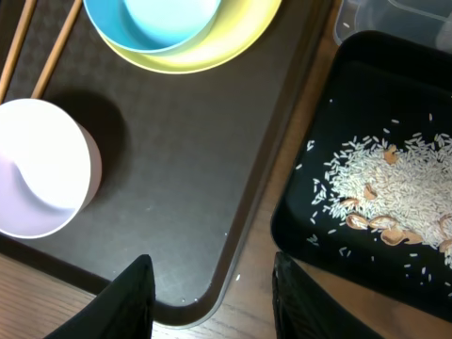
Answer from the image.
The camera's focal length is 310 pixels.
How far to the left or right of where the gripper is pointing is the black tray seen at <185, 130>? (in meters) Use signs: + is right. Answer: -0.021
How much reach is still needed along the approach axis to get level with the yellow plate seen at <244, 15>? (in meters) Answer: 0.236
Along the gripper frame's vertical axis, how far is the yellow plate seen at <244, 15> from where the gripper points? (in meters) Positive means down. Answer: -0.082
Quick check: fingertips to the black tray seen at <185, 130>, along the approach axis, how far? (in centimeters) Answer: 20.8
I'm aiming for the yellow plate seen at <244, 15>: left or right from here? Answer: right
